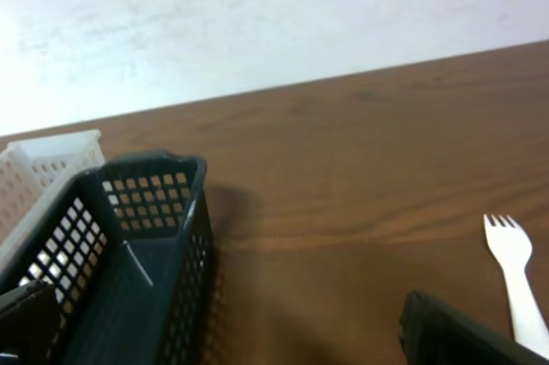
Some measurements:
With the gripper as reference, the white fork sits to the right.
